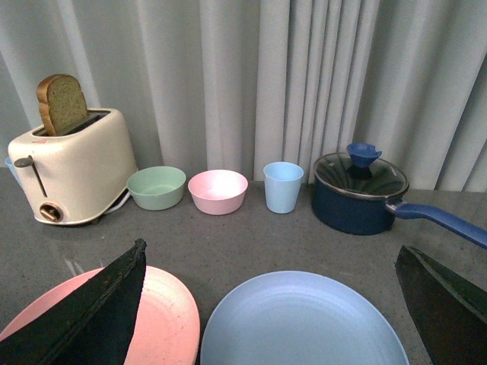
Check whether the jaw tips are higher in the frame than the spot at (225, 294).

Yes.

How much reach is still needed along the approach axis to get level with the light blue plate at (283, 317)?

To be level with the light blue plate at (283, 317), the gripper must still advance 174 millimetres.

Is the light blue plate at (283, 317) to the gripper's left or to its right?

The light blue plate at (283, 317) lies to the gripper's right.

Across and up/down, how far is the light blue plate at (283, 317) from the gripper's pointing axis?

The alignment correction needed for the light blue plate at (283, 317) in the gripper's own frame is 42 millimetres right and 269 millimetres down.

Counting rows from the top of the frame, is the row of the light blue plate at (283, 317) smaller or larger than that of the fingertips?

The row number is larger for the light blue plate at (283, 317).

